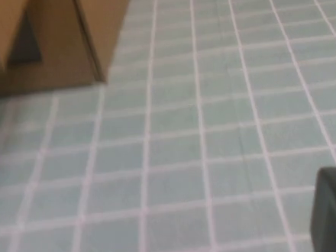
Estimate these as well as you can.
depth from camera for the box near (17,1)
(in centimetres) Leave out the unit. 30.0
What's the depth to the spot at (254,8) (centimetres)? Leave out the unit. 54.1
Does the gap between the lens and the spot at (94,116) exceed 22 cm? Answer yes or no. Yes
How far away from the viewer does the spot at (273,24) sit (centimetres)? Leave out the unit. 50.3
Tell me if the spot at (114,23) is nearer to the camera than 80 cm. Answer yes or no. Yes
